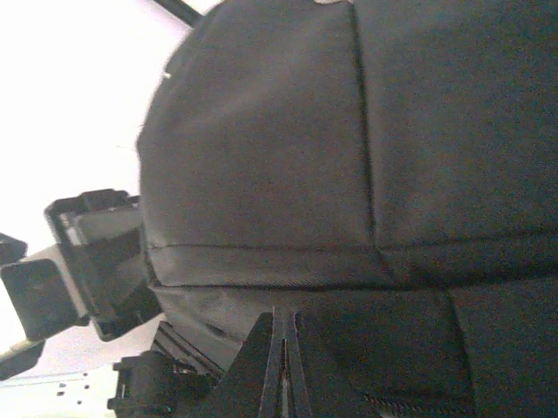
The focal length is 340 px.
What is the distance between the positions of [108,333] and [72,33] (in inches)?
29.28

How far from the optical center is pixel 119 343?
76.6 centimetres

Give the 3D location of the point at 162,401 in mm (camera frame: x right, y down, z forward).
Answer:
(-152, 259, 455)

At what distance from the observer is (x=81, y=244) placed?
0.701 ft

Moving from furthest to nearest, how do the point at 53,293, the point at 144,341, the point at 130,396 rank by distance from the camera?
the point at 144,341 > the point at 130,396 > the point at 53,293

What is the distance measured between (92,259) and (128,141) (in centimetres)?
63.9

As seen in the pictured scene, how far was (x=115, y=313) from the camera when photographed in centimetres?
21.4

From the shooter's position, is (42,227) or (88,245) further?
(42,227)

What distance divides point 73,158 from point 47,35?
251mm

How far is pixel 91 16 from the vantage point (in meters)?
0.73

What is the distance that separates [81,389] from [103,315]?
31.3 centimetres

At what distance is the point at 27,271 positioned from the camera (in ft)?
0.58

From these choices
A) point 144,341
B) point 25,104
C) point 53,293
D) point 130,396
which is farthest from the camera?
point 144,341

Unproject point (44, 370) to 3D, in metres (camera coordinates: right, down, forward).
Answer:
(-0.468, 0.326, 0.684)

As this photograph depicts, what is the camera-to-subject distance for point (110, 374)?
0.46 meters

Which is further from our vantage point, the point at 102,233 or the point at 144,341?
the point at 144,341

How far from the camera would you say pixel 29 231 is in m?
0.67

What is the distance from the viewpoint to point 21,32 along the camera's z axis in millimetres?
664

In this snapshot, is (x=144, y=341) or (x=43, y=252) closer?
(x=43, y=252)

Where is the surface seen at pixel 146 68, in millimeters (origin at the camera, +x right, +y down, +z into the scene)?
(-307, -337, 803)

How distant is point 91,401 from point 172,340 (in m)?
0.29

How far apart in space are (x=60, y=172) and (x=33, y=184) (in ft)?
0.17

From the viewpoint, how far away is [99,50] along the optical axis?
744 mm
